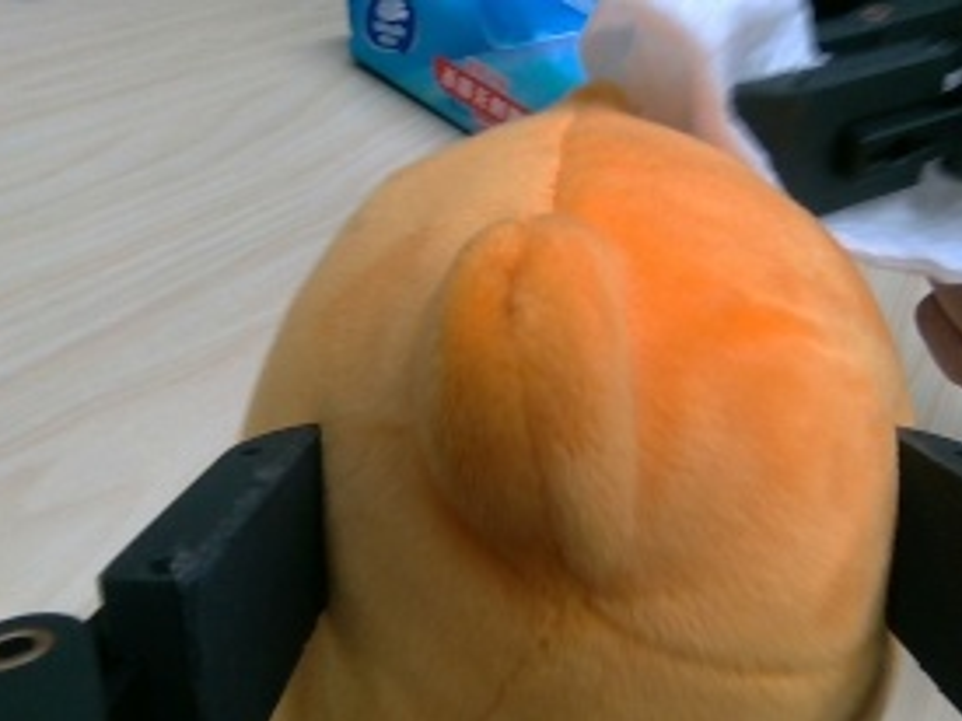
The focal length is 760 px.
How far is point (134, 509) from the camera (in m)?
0.189
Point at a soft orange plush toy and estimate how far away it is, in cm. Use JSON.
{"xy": [582, 358], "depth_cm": 7.1}
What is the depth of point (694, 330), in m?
0.076
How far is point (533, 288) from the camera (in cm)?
7.2
